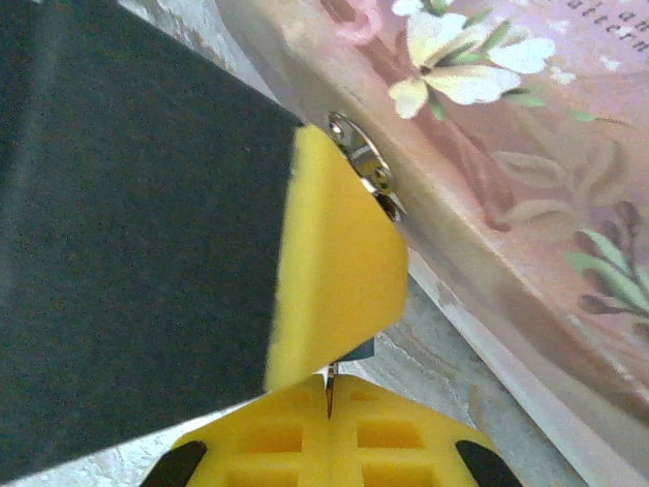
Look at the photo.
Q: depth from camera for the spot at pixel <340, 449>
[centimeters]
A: Depth: 6.2 centimeters.
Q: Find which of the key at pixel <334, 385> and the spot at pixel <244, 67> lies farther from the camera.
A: The farther one is the spot at pixel <244, 67>.
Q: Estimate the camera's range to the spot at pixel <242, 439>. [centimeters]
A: Roughly 6.7 centimeters.
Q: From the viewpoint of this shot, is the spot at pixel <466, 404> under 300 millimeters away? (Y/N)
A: Y
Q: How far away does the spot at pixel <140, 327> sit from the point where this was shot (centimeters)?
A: Depth: 4.2 centimeters.
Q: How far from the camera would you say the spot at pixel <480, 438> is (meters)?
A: I'd estimate 0.064 meters.
